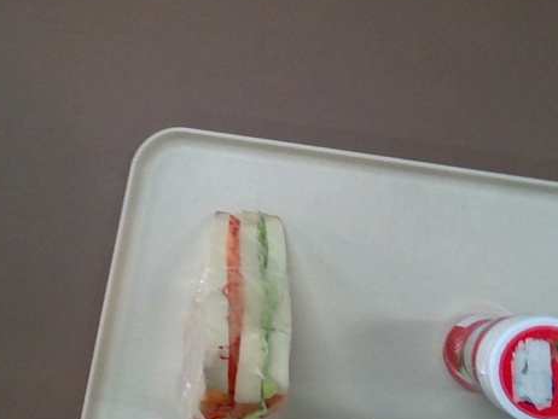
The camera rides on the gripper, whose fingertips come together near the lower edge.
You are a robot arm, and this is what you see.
<question>Tell me the sideways offset of the tray seen at <372, 216> relative to the end effector.</question>
<answer>Right by 0.102 m.</answer>
<question>Tell me whether the jaws would still fall short of the sandwich seen at <242, 323> once pushed 0.039 m along their axis. Yes or no?</question>
<answer>Yes.</answer>
<question>Alignment to the sandwich seen at <242, 323>, two components please: lateral and vertical.</question>
<answer>Right by 0.012 m; up by 0.006 m.</answer>
<question>From the fingertips, how far forward (along the gripper axis) is the tray seen at <372, 216>?</question>
<answer>Roughly 0.167 m.</answer>
